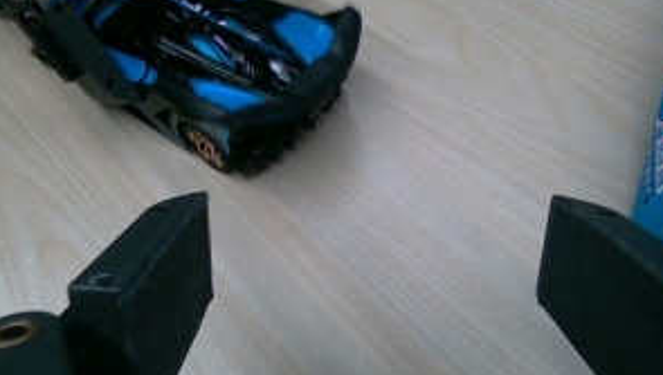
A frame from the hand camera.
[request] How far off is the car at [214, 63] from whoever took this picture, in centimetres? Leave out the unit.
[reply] 16.7
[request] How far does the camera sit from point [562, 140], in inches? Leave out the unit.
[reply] 6.9
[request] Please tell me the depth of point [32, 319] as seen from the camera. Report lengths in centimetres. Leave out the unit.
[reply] 6.3
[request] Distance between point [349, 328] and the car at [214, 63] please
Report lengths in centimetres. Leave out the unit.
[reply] 9.8
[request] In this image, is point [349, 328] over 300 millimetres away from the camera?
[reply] No.
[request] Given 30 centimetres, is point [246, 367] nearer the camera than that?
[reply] Yes.
